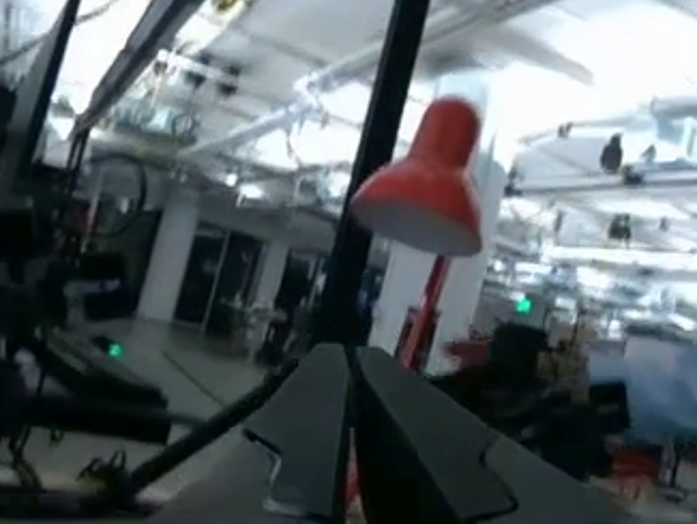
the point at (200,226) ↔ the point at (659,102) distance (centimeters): 295.8
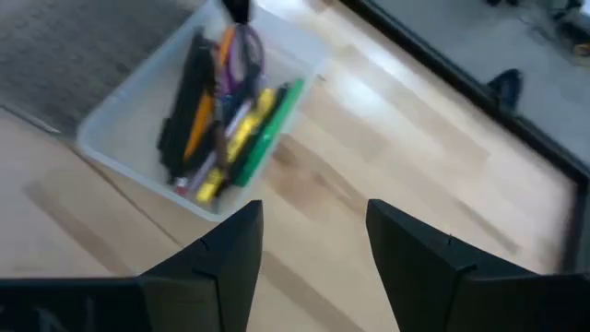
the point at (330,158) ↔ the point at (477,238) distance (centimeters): 17.6
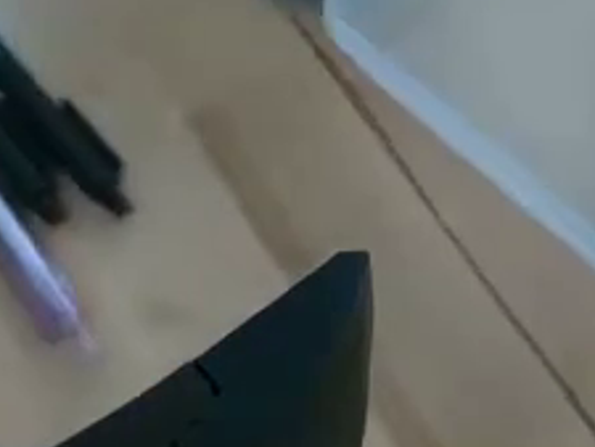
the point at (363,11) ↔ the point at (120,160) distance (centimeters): 8.4
